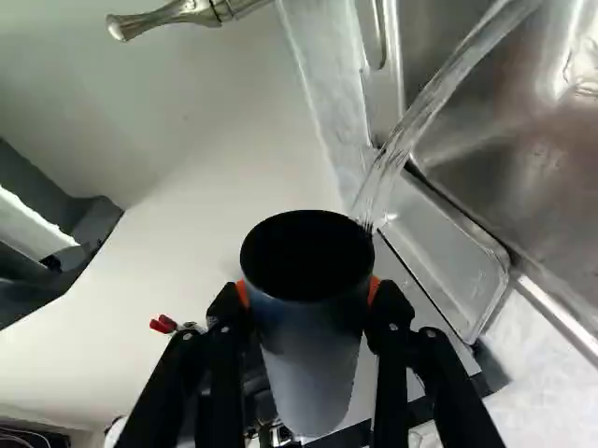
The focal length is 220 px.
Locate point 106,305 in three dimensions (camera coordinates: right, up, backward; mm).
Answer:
(-555, -201, -612)

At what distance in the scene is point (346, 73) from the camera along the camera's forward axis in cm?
37.1

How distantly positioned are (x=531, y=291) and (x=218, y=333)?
0.938ft

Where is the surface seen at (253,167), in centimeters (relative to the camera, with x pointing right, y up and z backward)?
(-11.2, 13.7, -46.8)

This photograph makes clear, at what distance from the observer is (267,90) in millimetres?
388

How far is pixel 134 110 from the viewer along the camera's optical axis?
1.188 feet

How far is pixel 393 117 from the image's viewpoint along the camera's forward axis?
0.332 metres

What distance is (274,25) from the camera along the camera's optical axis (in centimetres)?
33.6

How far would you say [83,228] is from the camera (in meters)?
0.362

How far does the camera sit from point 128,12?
0.951ft

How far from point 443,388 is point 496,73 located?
38.7 centimetres

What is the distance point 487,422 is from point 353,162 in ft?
1.507

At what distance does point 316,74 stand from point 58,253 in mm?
475

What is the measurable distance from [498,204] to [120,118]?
55.8 cm

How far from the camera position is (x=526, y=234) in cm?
21.3

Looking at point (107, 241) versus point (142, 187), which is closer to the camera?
point (142, 187)

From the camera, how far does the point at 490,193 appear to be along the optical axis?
259mm

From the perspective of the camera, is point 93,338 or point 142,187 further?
point 93,338

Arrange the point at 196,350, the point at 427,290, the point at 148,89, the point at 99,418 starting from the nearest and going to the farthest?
the point at 196,350, the point at 148,89, the point at 427,290, the point at 99,418

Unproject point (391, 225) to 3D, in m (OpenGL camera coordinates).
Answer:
(0.206, 0.019, -0.550)

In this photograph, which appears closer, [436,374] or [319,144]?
[436,374]

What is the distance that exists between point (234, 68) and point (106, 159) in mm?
279

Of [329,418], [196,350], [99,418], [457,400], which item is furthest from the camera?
[99,418]
